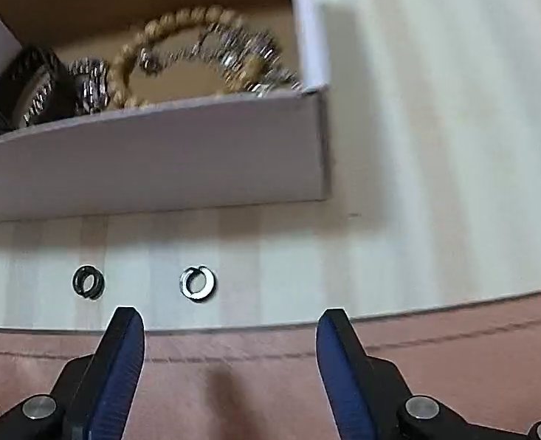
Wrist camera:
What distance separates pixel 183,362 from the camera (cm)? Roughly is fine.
Close to 16 centimetres.
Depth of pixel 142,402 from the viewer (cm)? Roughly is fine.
Somewhere near 16 centimetres.
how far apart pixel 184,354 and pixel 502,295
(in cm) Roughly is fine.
Somewhere around 12 centimetres.
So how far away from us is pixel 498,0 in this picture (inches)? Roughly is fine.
It's 8 inches away.
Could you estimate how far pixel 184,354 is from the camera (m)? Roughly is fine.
That's 0.17 metres.
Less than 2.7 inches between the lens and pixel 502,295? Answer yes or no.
No
